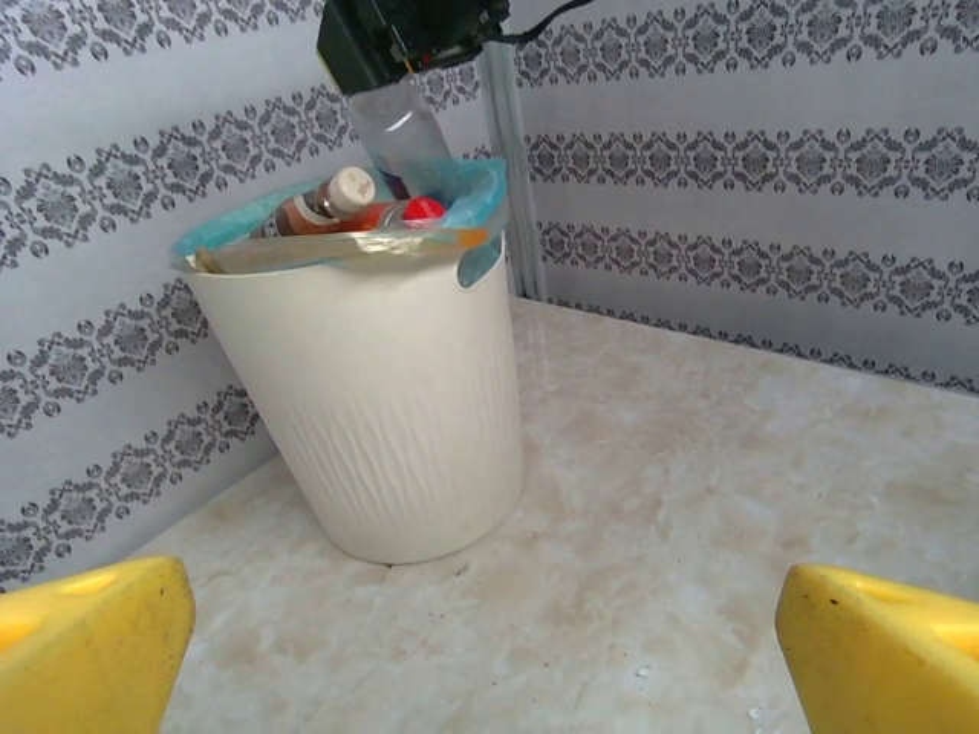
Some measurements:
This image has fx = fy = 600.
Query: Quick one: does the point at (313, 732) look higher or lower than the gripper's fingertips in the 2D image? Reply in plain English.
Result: In the 2D image, the point at (313, 732) appears lower than the gripper's fingertips.
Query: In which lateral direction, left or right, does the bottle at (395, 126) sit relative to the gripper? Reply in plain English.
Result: Pretty sure it's left.
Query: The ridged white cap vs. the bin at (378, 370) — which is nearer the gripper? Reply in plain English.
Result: The bin is the nearer one.
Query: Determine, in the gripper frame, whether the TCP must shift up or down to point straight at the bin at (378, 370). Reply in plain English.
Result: The gripper should go down.
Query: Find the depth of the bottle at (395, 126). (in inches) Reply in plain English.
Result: Approximately 17.2 inches.
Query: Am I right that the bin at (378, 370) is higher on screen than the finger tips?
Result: Yes.
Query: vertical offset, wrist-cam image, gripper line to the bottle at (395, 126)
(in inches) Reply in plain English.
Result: 1.6 inches up.
